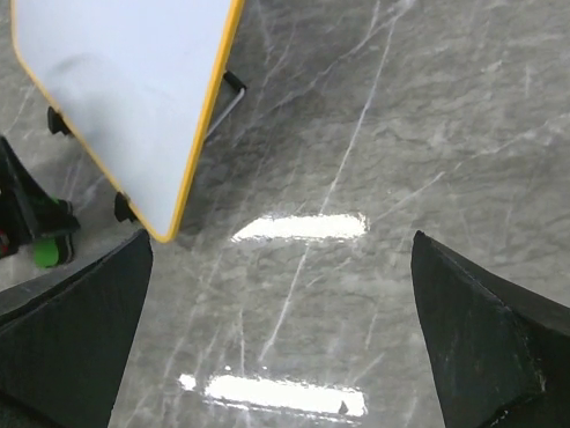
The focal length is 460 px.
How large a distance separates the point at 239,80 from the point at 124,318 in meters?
0.365

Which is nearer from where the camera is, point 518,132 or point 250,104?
point 518,132

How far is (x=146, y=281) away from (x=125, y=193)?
0.316 m

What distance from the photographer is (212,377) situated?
1.365ft

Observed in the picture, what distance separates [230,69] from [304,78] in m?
0.083

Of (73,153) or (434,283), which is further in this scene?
(73,153)

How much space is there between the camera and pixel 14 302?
0.089 metres

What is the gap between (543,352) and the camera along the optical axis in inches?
2.70

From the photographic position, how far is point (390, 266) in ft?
1.235

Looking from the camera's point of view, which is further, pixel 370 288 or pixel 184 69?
pixel 370 288

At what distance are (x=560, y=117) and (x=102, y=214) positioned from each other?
17.43 inches

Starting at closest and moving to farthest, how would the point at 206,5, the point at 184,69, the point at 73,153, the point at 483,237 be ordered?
1. the point at 206,5
2. the point at 184,69
3. the point at 483,237
4. the point at 73,153

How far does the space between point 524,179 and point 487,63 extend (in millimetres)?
105

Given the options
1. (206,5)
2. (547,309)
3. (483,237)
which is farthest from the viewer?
(483,237)

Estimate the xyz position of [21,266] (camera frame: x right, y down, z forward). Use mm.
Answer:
(-297, 59, 517)

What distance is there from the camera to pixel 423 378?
0.355 meters

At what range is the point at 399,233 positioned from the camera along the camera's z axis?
1.240ft

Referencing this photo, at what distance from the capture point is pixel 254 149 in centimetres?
43.7

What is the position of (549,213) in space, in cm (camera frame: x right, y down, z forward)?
(20.2, 0.0, 34.1)

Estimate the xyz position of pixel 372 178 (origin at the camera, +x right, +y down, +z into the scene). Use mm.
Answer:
(76, -31, 393)

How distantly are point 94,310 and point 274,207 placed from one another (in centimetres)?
31.3

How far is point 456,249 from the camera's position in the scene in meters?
0.360

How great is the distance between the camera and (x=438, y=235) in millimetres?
367
